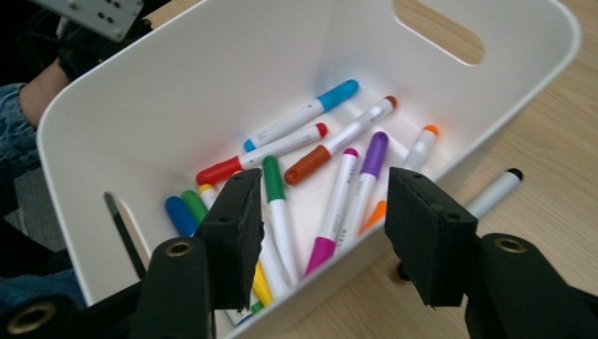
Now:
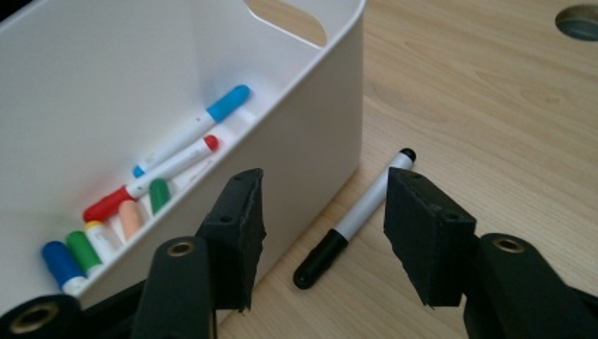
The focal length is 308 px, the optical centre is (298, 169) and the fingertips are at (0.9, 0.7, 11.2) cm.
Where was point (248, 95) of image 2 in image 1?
[357, 90]
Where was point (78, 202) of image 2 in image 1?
[194, 165]
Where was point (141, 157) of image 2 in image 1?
[252, 133]
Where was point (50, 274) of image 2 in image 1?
[172, 225]
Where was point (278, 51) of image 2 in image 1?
[408, 57]
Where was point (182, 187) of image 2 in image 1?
[289, 166]
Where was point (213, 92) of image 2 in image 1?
[324, 83]
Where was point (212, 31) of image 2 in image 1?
[344, 28]
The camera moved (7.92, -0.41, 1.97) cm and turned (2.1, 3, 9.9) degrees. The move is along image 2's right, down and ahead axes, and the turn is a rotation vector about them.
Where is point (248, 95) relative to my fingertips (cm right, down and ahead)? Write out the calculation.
Same point in image 1: (357, 90)
Lens distortion: small
Without the rotation = (357, 90) rotated by (-2.1, -3, -9.9) degrees = (327, 95)
Disparity in x = 327 - 248 = 79 px
Pixels from centre = 327 - 298 = 29 px
Depth = (focal length * move right - pixels from centre * move ahead) / disparity = (308 * 7.92 - 29 * 1.97) / 79 = (2439.36 - 57.13) / 79 = 2382.23 / 79 = 30.2 cm
Right of the camera = (x - centre x) * depth / focal length = (248 - 298) * 30.2 / 308 = -4.9 cm
Down from the camera = (y - centre y) * depth / focal length = (95 - 169) * 30.2 / 308 = -7.3 cm
From the fingertips = (right, down, depth) - fingertips = (-4.9, -7.3, 30.2) - (0.9, 0.7, 11.2) = (-5.8, -8.0, 19.0) cm
Between the fingers? no
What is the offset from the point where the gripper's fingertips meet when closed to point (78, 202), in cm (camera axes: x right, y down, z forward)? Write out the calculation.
Same point in image 1: (194, 165)
Lens distortion: small
Without the rotation = (194, 165) rotated by (-2.1, -3, -9.9) degrees = (177, 196)
Disparity in x = 177 - 78 = 99 px
Pixels from centre = 177 - 298 = -121 px
Depth = (focal length * move right - pixels from centre * move ahead) / disparity = (308 * 7.92 - (-121) * 1.97) / 99 = (2439.36 - (-238.37)) / 99 = 2677.73 / 99 = 27.0 cm
Right of the camera: about -19.5 cm
Down from the camera: about 3.0 cm
From the fingertips = (right, down, depth) - fingertips = (-19.5, 3.0, 27.0) - (0.9, 0.7, 11.2) = (-20.4, 2.3, 15.8) cm
Between the fingers? no
